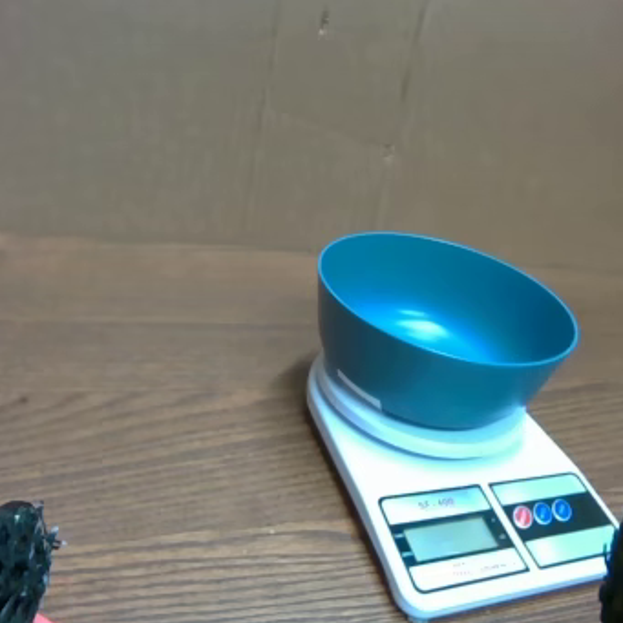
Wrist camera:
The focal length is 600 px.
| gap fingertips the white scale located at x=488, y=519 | 10 in. |
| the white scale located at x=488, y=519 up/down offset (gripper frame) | Down: 7 in. |
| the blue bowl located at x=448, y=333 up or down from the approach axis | Down. |
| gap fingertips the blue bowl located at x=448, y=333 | 14 in. |
